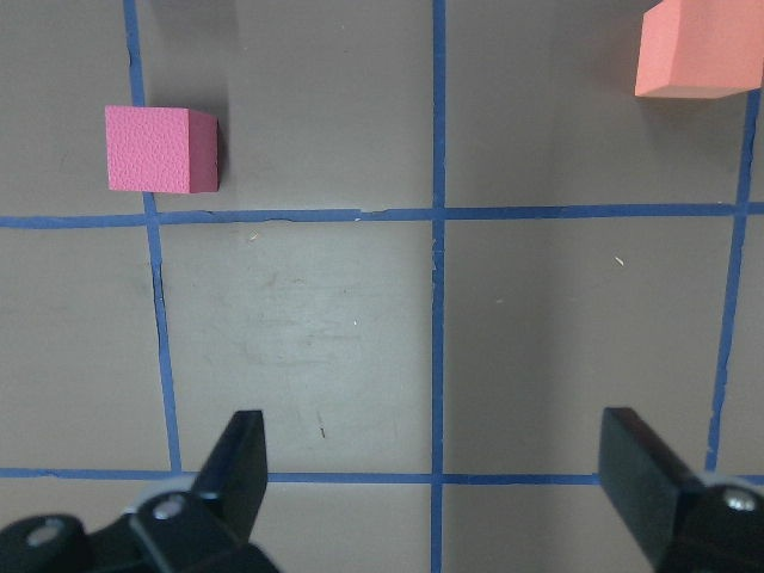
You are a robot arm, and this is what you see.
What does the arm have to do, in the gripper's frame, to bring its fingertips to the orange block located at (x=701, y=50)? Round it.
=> right 7 inches; up 6 inches; forward 10 inches
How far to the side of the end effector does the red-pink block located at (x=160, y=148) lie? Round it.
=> left 7 inches
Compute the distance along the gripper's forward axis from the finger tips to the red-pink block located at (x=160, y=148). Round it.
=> ~10 inches
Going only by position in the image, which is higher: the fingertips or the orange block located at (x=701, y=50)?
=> the orange block located at (x=701, y=50)
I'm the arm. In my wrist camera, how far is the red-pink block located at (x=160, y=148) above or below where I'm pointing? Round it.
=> up 3 inches
